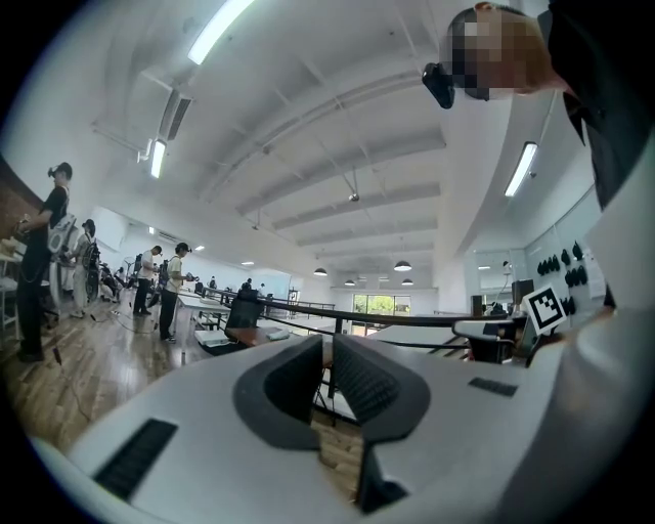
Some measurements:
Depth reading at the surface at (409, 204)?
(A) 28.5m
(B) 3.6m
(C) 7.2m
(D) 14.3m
B
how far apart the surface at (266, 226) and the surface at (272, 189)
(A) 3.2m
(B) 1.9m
B
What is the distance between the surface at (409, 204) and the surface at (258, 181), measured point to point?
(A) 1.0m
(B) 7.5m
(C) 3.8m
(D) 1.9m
C
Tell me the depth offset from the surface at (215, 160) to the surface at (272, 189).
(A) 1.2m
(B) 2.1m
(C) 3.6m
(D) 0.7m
A
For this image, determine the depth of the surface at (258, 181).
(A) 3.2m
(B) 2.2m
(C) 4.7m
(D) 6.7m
A
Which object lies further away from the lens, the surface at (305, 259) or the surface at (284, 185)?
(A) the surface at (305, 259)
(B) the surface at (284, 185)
A
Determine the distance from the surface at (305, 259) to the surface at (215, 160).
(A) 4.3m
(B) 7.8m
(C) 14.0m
A
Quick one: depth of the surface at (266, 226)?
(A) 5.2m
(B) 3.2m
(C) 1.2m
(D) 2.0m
A
